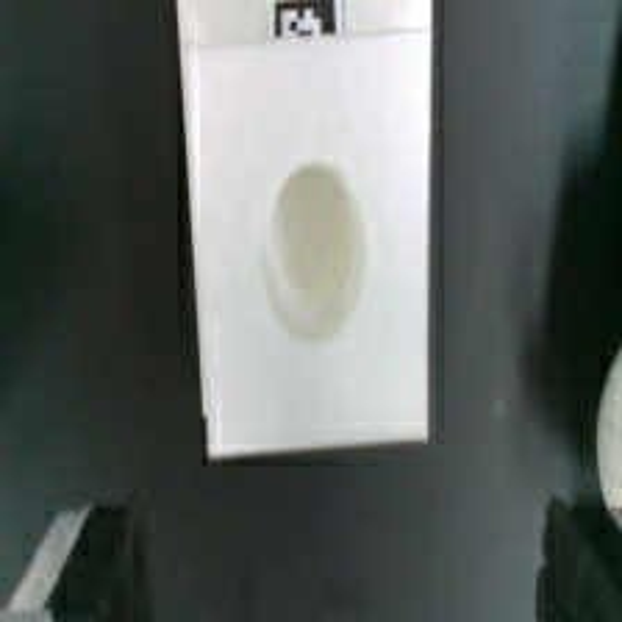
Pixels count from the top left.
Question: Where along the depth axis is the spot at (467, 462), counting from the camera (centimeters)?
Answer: 18.5

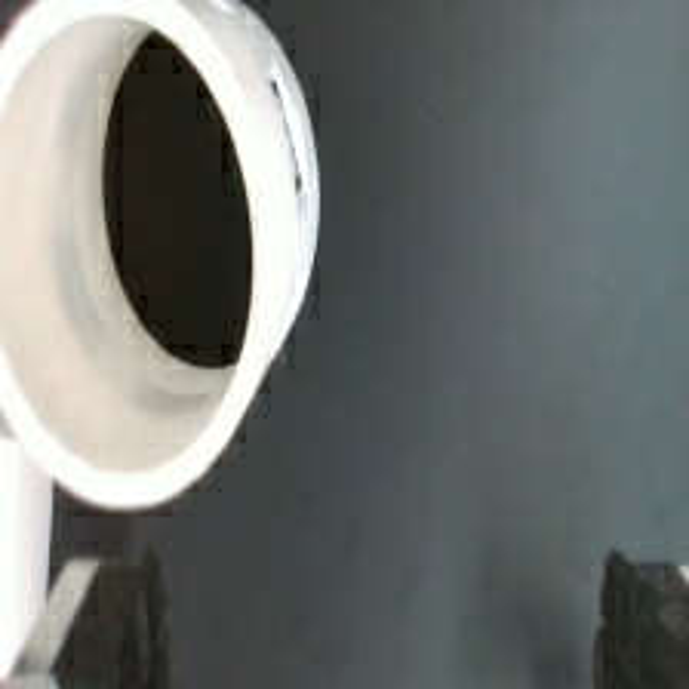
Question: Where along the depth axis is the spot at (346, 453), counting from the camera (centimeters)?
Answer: 21.4

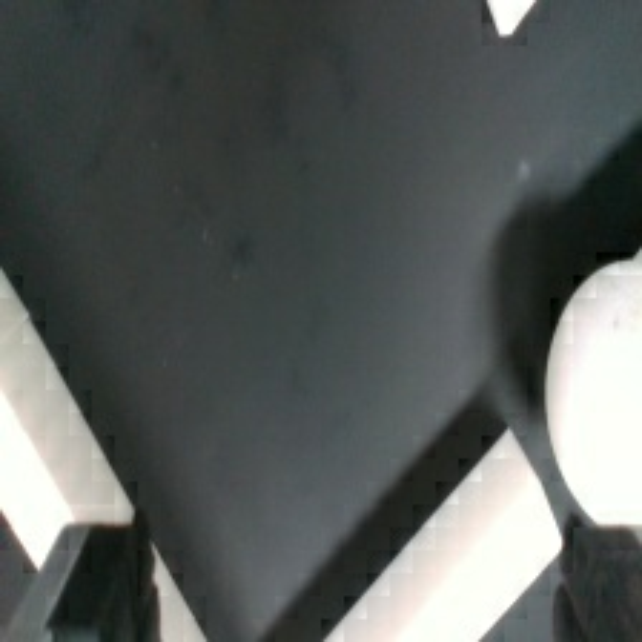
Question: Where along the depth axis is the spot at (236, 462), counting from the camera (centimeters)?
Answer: 20.7

